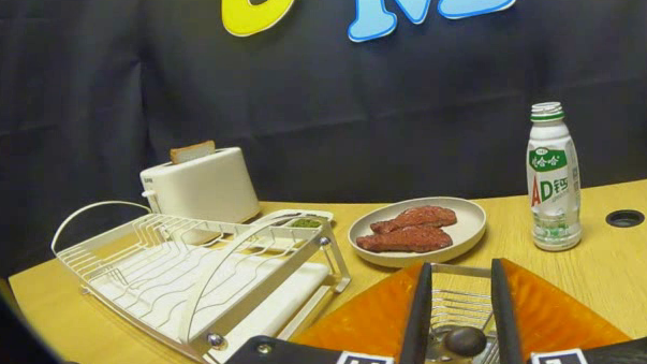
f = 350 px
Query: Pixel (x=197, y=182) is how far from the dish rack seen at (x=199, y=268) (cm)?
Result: 19.2
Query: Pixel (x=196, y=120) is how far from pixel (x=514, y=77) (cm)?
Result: 82.2
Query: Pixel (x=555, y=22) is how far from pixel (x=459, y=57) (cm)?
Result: 18.6
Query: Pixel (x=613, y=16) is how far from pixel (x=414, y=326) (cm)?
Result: 62.3
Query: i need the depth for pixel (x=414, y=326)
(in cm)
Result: 9.8
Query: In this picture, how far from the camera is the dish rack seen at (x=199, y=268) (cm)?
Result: 50.1
